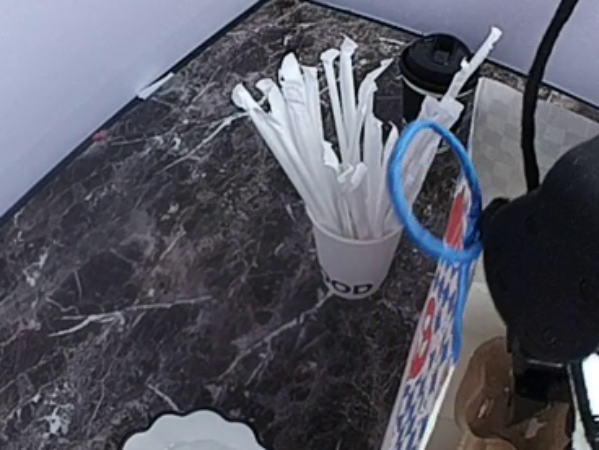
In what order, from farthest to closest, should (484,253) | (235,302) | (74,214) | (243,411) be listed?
(74,214) → (235,302) → (243,411) → (484,253)

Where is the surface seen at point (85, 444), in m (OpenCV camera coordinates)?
(-0.189, 0.195, 0.446)

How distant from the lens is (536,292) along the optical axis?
0.176 metres

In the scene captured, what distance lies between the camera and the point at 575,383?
0.225 m

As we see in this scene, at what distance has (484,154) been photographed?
31.0 centimetres

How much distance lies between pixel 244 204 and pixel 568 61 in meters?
0.534

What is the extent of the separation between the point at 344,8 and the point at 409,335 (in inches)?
25.27

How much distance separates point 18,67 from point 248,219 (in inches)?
12.58

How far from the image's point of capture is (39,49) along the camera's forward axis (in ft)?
1.917

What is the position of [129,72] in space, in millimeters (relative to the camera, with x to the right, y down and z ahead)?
(-231, -212, 727)

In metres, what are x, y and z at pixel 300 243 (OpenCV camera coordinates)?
(0.001, 0.019, 0.574)

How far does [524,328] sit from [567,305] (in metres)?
0.024

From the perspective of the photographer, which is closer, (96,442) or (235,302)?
(96,442)

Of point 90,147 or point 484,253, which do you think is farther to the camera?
point 90,147

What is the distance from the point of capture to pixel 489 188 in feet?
1.058

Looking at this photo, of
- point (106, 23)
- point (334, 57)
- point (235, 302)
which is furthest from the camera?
point (106, 23)

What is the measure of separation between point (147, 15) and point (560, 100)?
1.900ft

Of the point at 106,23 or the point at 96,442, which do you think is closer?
the point at 96,442

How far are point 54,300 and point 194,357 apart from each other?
17.0 centimetres

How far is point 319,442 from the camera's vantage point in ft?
1.466

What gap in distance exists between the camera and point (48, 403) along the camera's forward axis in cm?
46.9

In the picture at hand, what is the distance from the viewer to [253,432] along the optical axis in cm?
45.3

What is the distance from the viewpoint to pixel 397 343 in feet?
1.646
